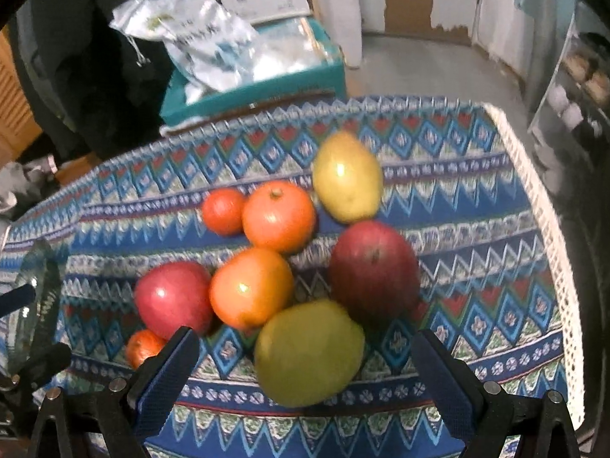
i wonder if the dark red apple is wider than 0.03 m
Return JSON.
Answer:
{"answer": true}
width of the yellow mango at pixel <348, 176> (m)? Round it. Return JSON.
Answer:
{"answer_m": 0.07}
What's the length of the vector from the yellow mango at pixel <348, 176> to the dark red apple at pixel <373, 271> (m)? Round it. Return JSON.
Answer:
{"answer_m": 0.08}
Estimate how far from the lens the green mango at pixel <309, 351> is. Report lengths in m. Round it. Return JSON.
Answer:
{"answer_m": 0.15}
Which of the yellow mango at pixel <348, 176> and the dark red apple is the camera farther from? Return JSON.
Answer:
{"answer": "yellow mango"}
